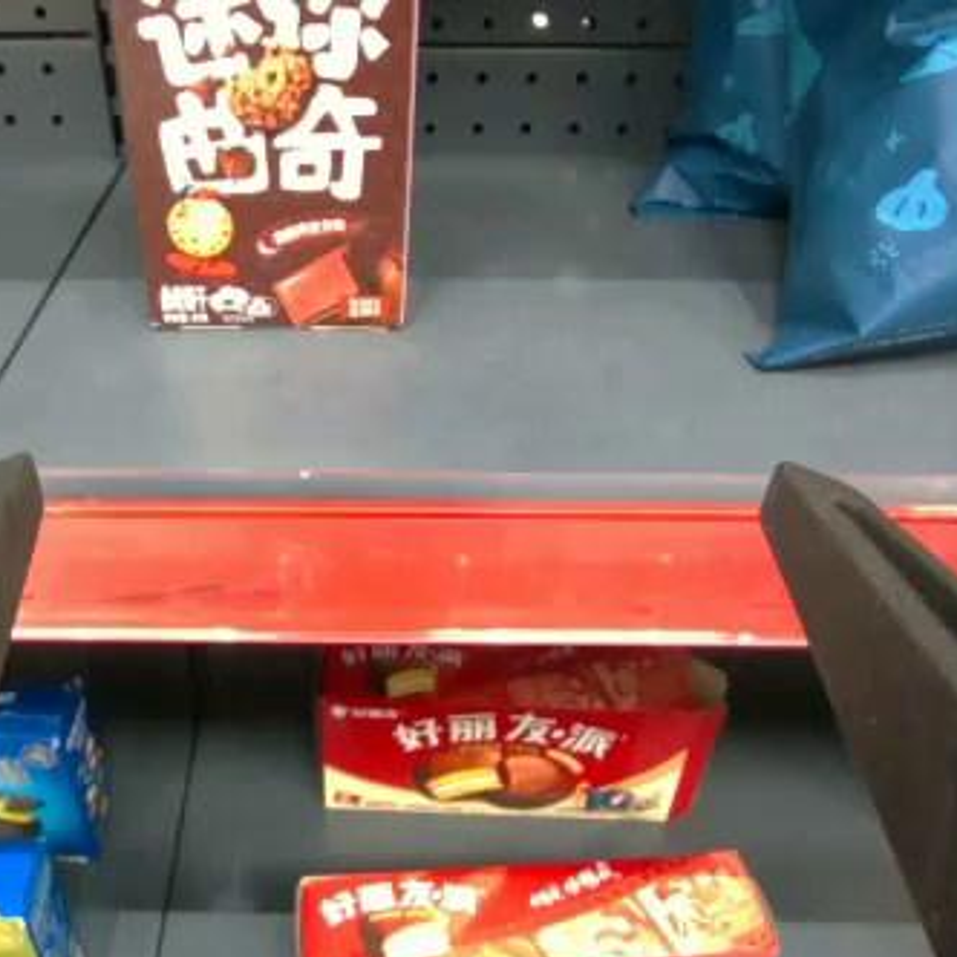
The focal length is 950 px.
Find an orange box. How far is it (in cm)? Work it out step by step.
Location: (592, 938)
Edges: (298, 936), (776, 936)
Span in the image = 776 − 298 = 478 px
Real span ≈ 24.7 cm
Distance from the camera = focal length × real span ÷ span in the image = 950 × 24.7 ÷ 478 = 49.1 cm
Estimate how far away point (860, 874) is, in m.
0.641
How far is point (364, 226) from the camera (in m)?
0.331
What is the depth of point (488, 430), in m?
0.294
